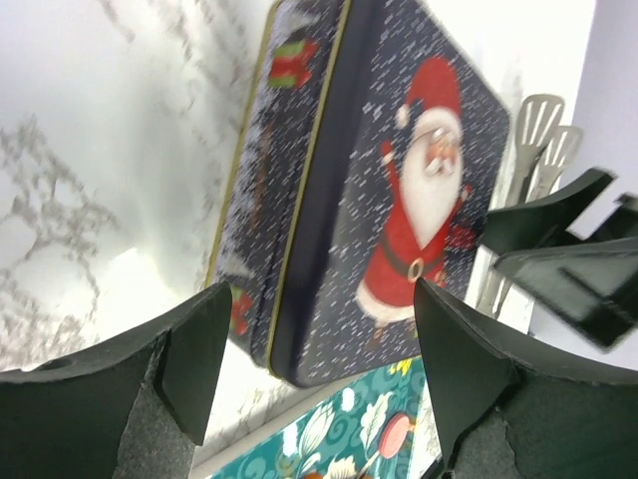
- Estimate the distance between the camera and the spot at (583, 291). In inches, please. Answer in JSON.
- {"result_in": 9.0}
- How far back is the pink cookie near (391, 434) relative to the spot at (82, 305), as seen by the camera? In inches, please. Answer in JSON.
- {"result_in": 8.8}
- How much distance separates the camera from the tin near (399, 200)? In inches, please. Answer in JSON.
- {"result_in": 7.0}
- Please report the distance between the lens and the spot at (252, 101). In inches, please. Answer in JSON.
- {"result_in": 7.3}
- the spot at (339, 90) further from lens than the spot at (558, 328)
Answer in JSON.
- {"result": false}
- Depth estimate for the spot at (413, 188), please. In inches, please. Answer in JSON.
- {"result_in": 7.2}
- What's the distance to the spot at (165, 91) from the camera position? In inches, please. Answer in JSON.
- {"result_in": 6.2}
